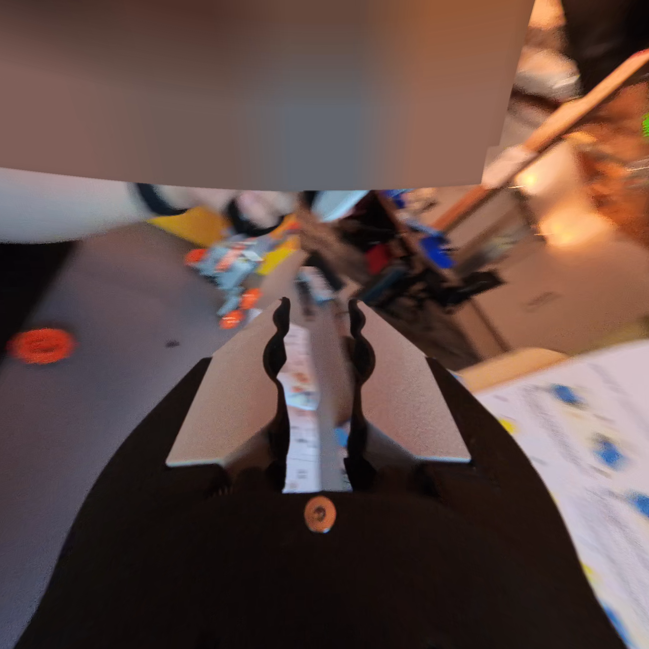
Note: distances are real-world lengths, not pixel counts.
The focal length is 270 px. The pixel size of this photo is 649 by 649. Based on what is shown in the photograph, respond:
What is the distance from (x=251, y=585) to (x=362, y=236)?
3526 mm

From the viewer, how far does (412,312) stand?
338.3 centimetres

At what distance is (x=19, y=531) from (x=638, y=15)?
4.14 metres

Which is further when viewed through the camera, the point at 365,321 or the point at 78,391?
the point at 78,391

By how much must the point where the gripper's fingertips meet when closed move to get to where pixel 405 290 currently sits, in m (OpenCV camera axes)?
(0.789, -0.314, 2.494)

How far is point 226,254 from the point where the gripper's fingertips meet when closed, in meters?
0.30

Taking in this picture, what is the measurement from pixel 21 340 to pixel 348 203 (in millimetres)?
338

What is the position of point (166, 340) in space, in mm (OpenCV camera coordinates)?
(-216, 22, 373)

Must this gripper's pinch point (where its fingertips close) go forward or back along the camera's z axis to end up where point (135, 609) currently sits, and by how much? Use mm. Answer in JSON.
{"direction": "back", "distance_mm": 113}

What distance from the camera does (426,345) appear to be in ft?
10.15

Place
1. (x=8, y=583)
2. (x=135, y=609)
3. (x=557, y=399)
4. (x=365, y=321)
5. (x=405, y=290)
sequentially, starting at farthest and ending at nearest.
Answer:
(x=405, y=290) > (x=557, y=399) > (x=8, y=583) > (x=365, y=321) > (x=135, y=609)

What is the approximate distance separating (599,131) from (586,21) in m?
3.02

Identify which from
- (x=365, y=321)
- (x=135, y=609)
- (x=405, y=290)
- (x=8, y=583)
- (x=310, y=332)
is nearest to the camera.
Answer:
(x=135, y=609)

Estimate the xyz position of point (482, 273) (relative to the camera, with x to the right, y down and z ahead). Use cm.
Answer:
(180.0, -58.3, 310.1)

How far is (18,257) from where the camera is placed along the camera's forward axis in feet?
0.96

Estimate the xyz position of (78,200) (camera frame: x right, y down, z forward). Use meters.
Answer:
(-0.218, -0.110, 0.242)

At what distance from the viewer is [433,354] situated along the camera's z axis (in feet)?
10.13

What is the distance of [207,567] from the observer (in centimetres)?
4.4

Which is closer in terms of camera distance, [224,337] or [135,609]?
[135,609]

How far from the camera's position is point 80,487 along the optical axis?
0.24 metres

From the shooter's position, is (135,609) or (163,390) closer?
(135,609)

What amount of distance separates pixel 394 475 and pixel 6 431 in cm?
34.0

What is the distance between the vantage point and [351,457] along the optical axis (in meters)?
0.43

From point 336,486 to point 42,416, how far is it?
0.36 m

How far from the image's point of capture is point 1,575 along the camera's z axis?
0.636ft

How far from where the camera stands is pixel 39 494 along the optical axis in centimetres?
22.5

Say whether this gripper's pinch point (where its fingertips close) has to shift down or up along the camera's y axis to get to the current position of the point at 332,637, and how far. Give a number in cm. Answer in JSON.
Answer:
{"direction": "down", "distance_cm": 5.6}
